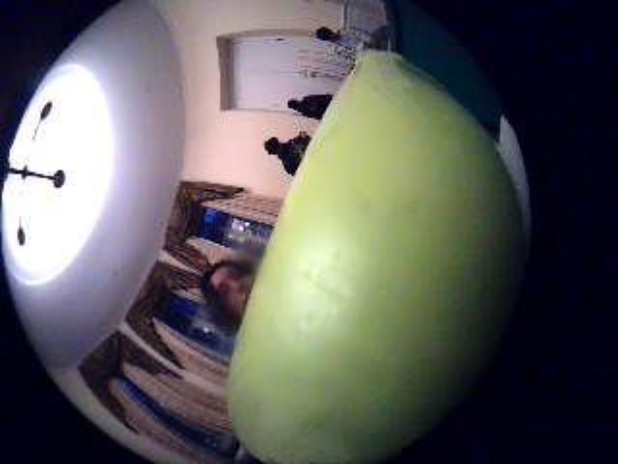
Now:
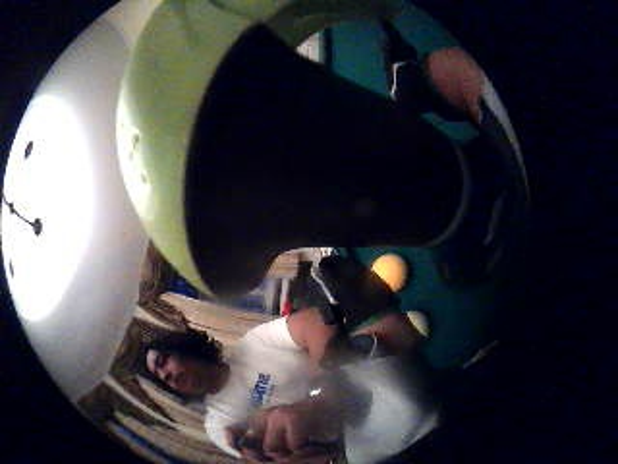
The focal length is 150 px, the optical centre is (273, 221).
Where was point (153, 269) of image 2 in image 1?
[181, 216]
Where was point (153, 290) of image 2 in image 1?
[179, 235]
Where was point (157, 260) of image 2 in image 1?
[188, 206]
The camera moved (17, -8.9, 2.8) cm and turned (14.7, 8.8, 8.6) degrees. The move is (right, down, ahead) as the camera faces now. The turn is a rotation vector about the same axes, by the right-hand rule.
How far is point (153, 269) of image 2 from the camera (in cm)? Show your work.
In image 1: (181, 216)
Lens distortion: too large to triangulate
Depth by eye: about 223.2 cm
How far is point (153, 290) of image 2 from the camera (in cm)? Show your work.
In image 1: (179, 235)
Lens distortion: too large to triangulate
Depth by eye: about 207.5 cm
